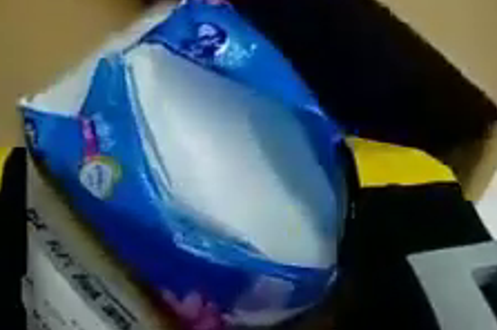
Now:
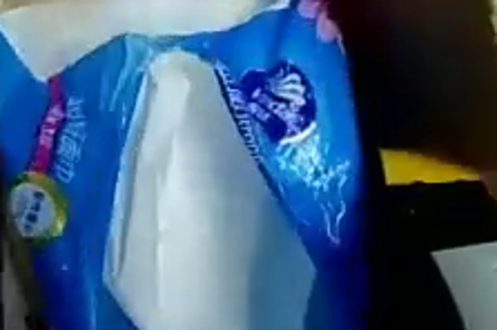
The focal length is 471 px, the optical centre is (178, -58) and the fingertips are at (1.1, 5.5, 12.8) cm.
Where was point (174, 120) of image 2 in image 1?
[149, 71]
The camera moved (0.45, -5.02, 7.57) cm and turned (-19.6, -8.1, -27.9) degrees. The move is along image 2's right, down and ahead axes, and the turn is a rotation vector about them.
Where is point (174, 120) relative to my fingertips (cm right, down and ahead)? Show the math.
In image 1: (149, 71)
Lens distortion: small
Without the rotation = (149, 71) rotated by (19.6, 8.1, 27.9) degrees = (197, -99)
Shift in y = -99 - 120 = -219 px
Pixels from centre = -99 - (-58) = -41 px
Depth = (focal length * move down - pixels from centre * move ahead) / shift = (471 * (-5.02) - (-41) * 7.57) / (-219) = (-2364.42 - (-310.37)) / (-219) = -2054.05 / (-219) = 9.4 cm
Right of the camera ≈ -0.1 cm
Down from the camera ≈ 3.7 cm
Offset = (right, down, depth) - fingertips = (-0.1, 3.7, 9.4) - (1.1, 5.5, 12.8) = (-1.2, -1.8, -3.4) cm
Between the fingers? no
